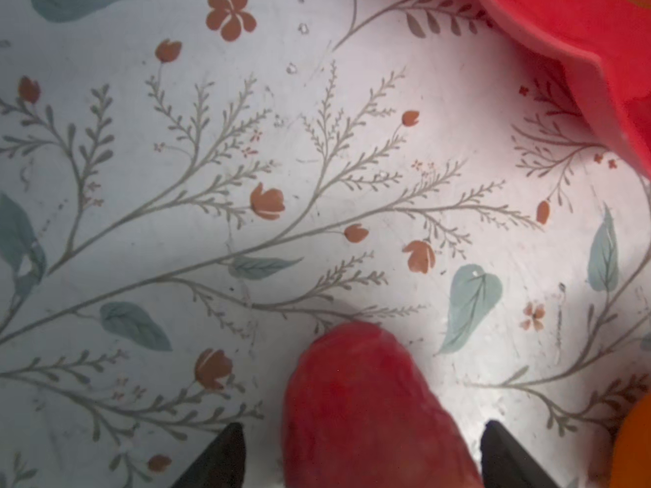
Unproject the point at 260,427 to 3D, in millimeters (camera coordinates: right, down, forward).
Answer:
(-20, 56, 111)

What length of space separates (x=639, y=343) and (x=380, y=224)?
4.52 inches

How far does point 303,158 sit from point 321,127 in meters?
0.012

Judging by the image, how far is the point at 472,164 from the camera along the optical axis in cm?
11.9

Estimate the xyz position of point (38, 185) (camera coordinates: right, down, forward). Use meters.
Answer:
(-0.086, -0.016, 0.111)

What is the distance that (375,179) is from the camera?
0.117 metres

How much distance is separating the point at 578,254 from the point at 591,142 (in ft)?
0.139

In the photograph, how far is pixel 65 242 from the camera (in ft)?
0.363

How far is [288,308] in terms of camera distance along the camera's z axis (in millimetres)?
113

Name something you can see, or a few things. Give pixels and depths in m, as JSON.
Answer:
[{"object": "pink-red strawberry", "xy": [380, 467], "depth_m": 0.074}]

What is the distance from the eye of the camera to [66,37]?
0.114 meters

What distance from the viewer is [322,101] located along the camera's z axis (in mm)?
117

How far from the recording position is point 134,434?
109mm

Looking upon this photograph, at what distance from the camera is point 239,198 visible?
0.114m

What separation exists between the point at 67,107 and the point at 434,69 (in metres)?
0.121
